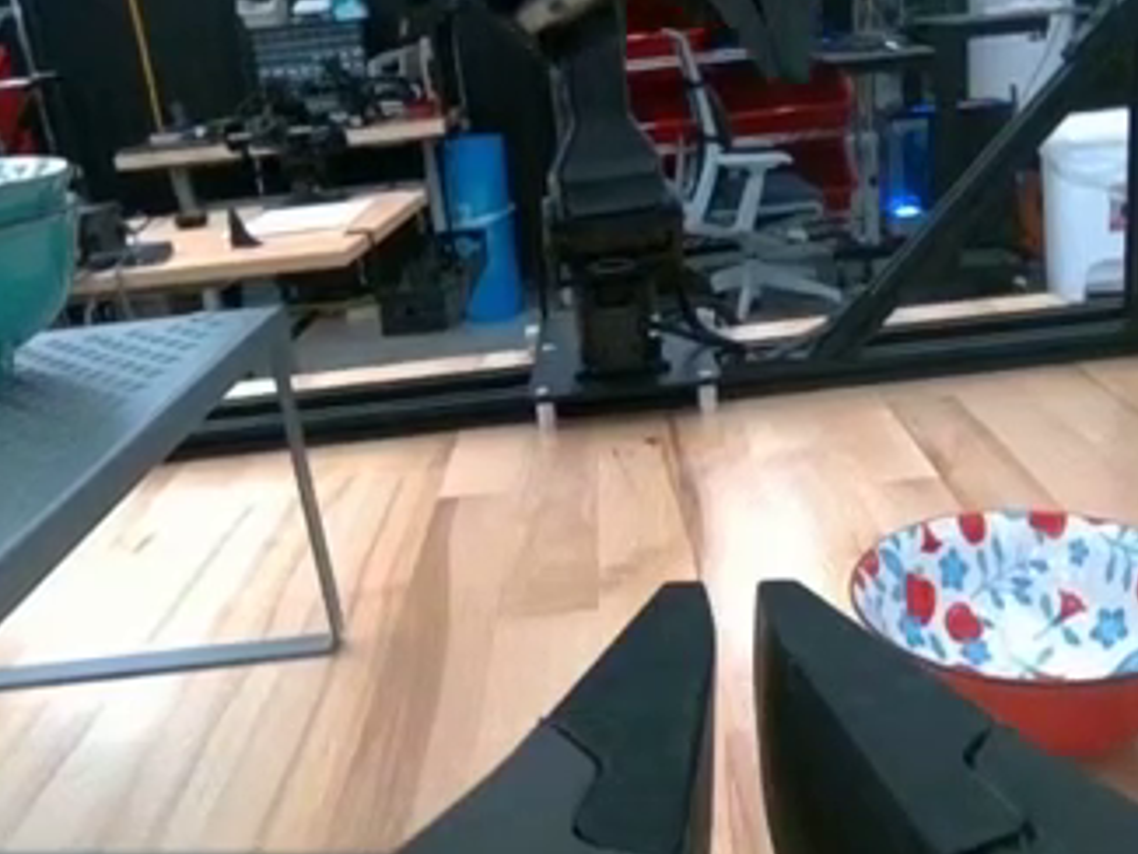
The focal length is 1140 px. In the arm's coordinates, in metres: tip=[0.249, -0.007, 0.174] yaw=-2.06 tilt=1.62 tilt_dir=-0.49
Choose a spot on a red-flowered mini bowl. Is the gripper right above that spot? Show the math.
Red-flowered mini bowl: at (1059, 610)
Where the gripper would land: below the picture
Gap right in the picture ≈ 0.134 m
Gap up in the picture ≈ 0.290 m
Picture right, in the arm's axes = (cos(yaw), sin(yaw)) = (cos(-2.06), sin(-2.06)) = (-0.470, -0.883)
Picture up, in the arm's axes = (-sin(yaw), cos(yaw)) = (0.883, -0.470)
Move = gap right × picture right + gap up × picture up = 0.134 × (-0.470, -0.883) + 0.290 × (0.883, -0.470) = (0.193, -0.255) m
Goal = tip + move = (0.249, -0.007) + (0.193, -0.255) = (0.442, -0.262) m
Distance to move = √(0.193² + (-0.255)²) = 0.320 m
Lined up (within 0.02 m)? 0.320 ≥ 0.02, so no
